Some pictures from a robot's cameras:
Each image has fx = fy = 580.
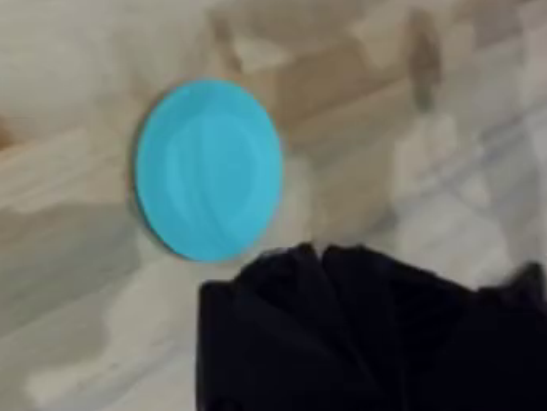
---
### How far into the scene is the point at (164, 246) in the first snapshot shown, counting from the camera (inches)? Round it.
14 inches

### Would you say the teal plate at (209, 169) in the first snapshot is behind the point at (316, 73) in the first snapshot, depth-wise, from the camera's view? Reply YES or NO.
NO

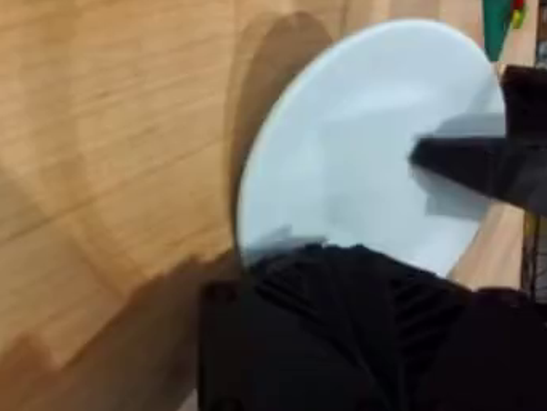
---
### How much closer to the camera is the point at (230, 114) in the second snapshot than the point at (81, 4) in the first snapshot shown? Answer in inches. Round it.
5 inches

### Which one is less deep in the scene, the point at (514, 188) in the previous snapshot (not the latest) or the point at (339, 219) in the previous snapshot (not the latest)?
the point at (339, 219) in the previous snapshot (not the latest)

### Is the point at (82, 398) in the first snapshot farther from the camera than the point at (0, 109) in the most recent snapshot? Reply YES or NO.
YES

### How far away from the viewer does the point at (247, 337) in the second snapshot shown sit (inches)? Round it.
6 inches

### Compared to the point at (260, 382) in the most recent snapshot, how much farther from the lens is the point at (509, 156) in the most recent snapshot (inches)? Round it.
4 inches

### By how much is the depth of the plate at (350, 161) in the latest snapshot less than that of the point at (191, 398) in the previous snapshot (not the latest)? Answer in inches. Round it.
7 inches

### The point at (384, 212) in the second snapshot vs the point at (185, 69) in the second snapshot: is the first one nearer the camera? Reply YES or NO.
NO

